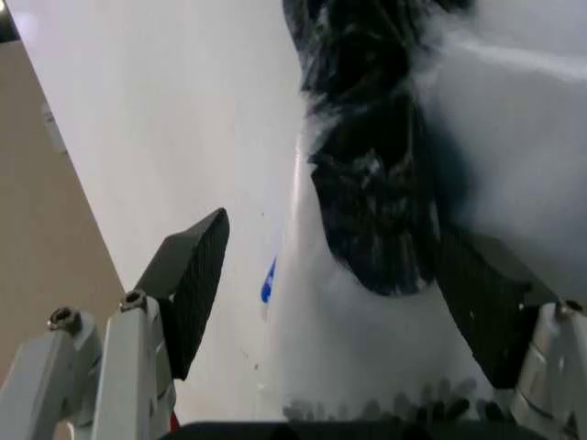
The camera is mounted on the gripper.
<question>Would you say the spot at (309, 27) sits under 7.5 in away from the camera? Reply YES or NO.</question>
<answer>YES.</answer>
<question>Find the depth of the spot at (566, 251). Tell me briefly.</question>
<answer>3.3 in.</answer>
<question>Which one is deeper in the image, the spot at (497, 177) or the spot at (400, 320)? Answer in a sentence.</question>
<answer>The more distant is the spot at (400, 320).</answer>
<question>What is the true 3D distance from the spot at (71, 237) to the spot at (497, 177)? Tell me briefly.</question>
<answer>About 81.8 in.</answer>
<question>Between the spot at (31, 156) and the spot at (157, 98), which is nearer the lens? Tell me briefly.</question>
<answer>The spot at (157, 98), I think.</answer>
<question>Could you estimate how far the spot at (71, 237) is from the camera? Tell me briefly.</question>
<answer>About 66.6 in from the camera.</answer>
